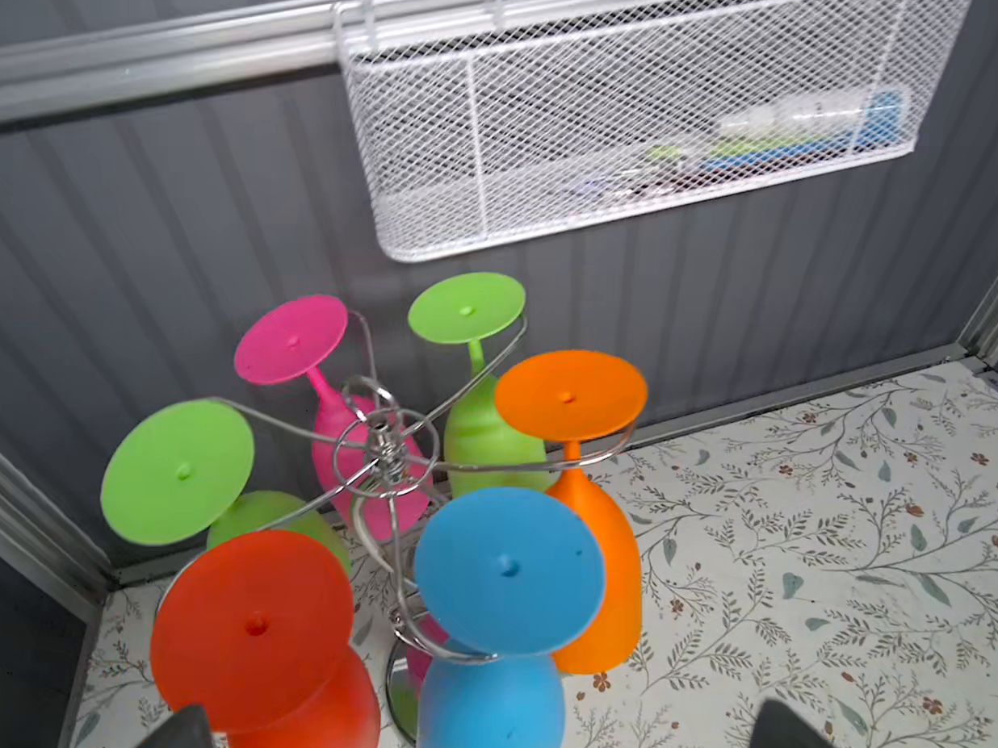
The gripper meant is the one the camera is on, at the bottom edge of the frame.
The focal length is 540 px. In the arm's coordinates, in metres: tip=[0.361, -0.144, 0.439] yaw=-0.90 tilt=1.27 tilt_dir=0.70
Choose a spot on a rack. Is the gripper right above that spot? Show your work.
Rack: at (386, 450)
Going straight down, the gripper lands: below the image
Error right in the image ≈ -0.056 m
Error up in the image ≈ 0.163 m
Image right, in the arm's axes = (cos(yaw), sin(yaw)) = (cos(-0.90), sin(-0.90)) = (0.622, -0.783)
Image up, in the arm's axes = (-sin(yaw), cos(yaw)) = (0.783, 0.622)
Move = error right · image right + error up · image up = -0.056 · (0.622, -0.783) + 0.163 · (0.783, 0.622) = (0.093, 0.145) m
New position = tip + move = (0.361, -0.144) + (0.093, 0.145) = (0.454, 0.001) m
Length of the move = √(0.093² + 0.145²) = 0.172 m
Lined up (within 0.02 m)? 0.172 ≥ 0.02, so no
